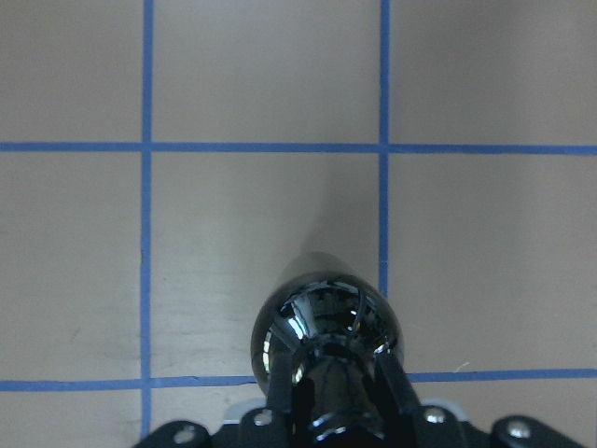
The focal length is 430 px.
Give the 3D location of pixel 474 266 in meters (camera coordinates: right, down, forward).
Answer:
(0.180, 0.046, 0.454)

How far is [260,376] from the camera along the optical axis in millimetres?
203

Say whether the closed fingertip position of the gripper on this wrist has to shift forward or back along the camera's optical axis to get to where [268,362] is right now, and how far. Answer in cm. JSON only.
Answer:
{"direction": "forward", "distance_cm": 3.8}

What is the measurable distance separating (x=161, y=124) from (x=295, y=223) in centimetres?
16.7

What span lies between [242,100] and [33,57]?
0.211m

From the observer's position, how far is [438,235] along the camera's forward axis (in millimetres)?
451

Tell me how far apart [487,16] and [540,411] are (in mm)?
422

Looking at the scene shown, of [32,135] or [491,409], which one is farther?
[491,409]

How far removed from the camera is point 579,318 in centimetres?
46.0

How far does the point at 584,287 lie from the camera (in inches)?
18.10

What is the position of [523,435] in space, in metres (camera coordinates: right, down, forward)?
(0.053, 0.051, 0.102)

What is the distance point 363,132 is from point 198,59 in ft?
0.600

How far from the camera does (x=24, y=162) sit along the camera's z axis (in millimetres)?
428

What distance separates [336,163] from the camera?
444 mm

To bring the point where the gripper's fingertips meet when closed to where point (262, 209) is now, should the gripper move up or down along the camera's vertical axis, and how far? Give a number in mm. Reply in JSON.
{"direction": "up", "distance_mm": 72}

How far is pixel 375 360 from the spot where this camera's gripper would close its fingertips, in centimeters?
1.7

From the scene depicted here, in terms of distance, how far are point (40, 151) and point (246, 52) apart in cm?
22.8

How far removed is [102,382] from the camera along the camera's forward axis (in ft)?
1.429

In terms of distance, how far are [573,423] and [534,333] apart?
10.8 centimetres

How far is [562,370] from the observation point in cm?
46.0

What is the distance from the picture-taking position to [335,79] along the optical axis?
1.454 ft

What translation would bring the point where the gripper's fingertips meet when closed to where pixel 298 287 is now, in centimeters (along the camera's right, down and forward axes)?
(-1.4, -2.9, 3.9)

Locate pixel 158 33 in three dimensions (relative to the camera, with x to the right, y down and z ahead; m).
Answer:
(-0.145, -0.191, 0.433)

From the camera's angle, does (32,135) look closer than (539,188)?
Yes
